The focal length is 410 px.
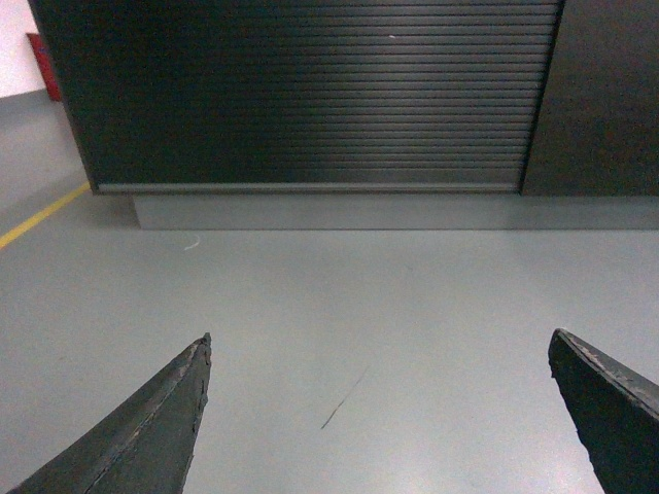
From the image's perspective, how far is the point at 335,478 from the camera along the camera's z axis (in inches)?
25.83

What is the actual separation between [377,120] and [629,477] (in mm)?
1180

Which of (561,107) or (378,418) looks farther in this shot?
(561,107)

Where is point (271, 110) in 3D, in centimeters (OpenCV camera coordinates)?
(-19.0, -41.1, 117.4)

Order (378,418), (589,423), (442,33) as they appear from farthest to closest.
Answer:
(442,33)
(378,418)
(589,423)

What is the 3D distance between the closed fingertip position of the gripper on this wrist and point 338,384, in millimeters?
758

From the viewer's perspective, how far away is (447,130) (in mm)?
1172

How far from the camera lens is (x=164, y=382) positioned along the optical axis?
83 mm

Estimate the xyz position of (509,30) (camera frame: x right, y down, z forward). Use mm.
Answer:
(424, -560, 1025)

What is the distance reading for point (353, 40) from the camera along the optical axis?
1.073 m

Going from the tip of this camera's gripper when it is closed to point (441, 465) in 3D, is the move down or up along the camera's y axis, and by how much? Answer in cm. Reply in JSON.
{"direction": "down", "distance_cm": 32.0}

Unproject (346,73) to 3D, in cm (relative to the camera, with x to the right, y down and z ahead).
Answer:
(2.2, -49.1, 111.6)

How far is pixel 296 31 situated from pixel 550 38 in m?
0.638

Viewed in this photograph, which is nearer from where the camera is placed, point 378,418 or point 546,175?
point 378,418

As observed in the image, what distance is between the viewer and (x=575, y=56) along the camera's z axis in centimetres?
103.0

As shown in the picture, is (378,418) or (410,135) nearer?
(378,418)

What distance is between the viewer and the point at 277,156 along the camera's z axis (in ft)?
4.066

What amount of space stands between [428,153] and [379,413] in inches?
30.08

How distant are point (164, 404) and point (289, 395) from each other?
29.98 inches

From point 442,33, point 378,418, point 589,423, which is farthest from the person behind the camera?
point 442,33

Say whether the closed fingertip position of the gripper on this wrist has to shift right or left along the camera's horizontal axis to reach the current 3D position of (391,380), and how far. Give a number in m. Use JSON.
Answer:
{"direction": "right", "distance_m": 0.098}

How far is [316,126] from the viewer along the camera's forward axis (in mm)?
1189

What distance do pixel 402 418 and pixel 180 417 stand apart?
0.732m

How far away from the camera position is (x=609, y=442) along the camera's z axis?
0.078 meters

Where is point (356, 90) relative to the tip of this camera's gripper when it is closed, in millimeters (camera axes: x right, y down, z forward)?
(42, -478, 1035)

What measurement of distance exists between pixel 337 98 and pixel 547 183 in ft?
2.146

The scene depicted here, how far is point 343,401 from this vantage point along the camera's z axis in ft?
2.570
